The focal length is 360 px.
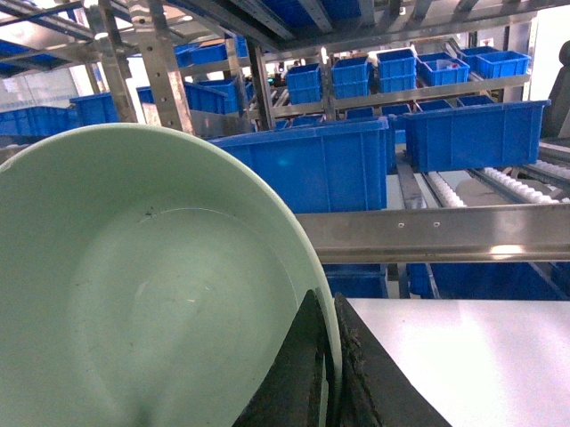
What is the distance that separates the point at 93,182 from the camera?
0.364 feet

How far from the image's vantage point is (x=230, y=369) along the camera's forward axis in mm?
121

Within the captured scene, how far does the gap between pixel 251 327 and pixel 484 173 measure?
3.260ft

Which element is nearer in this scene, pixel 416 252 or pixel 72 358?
pixel 72 358

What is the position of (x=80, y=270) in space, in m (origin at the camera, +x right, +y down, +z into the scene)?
(-0.078, 0.018, 0.132)

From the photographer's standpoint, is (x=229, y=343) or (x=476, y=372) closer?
(x=229, y=343)

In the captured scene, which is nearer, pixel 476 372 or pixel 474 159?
pixel 476 372

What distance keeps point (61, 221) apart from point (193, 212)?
0.146 ft

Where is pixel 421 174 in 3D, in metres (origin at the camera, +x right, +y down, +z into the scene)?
(0.367, -0.134, 1.003)

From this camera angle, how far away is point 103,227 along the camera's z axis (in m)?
0.129

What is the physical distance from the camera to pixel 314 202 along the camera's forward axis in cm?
66.9

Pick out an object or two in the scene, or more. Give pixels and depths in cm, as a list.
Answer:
- green bowl (134, 285): 13.3 cm

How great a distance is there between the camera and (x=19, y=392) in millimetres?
120

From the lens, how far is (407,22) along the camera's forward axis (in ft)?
3.751

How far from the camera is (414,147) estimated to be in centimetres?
101.7

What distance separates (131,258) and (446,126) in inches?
38.65

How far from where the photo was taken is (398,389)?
65 mm

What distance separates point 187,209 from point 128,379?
0.065 meters
